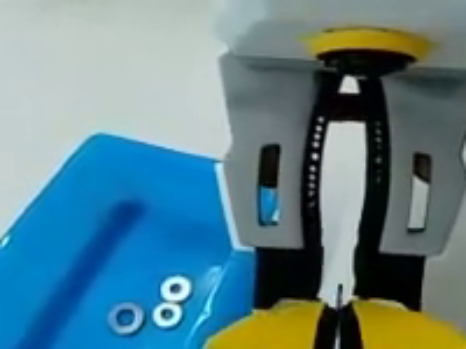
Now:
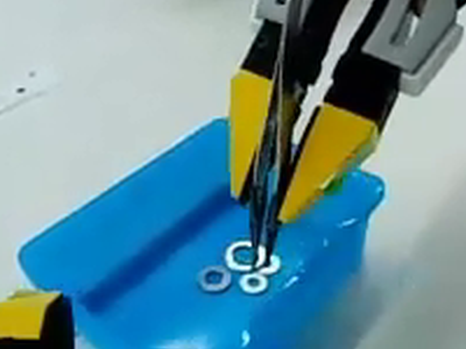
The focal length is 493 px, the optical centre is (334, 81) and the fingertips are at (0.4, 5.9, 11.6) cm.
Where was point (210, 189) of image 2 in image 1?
[103, 212]
